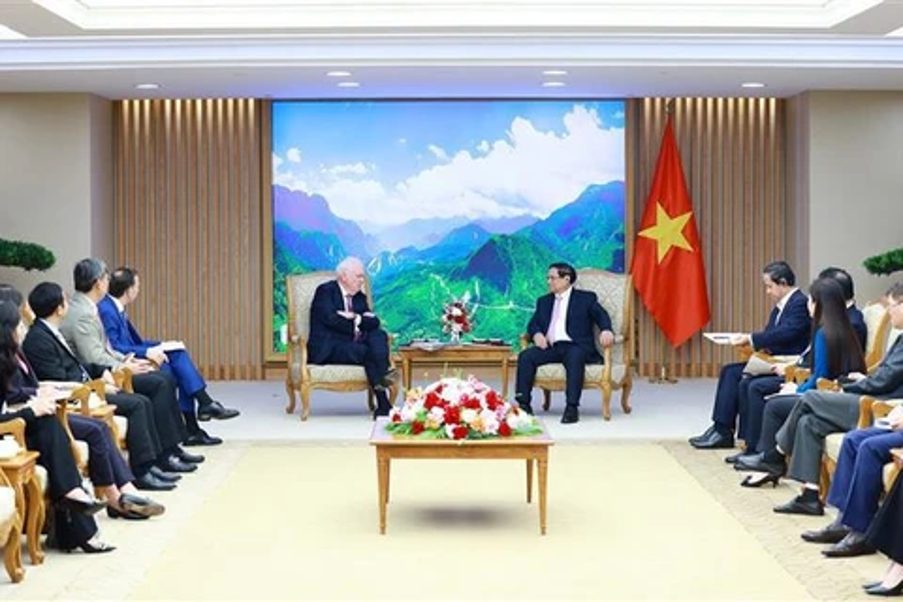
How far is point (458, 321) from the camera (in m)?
15.398
